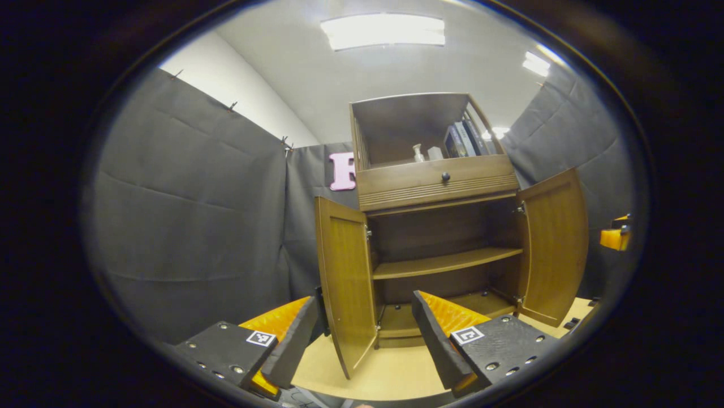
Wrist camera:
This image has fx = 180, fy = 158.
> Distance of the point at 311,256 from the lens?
about 117.0 cm
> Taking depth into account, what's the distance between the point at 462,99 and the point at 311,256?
about 142.1 cm
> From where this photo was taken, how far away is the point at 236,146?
about 89.9 cm
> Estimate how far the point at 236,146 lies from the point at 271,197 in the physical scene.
about 47.9 cm
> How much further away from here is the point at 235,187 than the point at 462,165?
about 31.8 cm
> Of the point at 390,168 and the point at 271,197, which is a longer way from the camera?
the point at 271,197
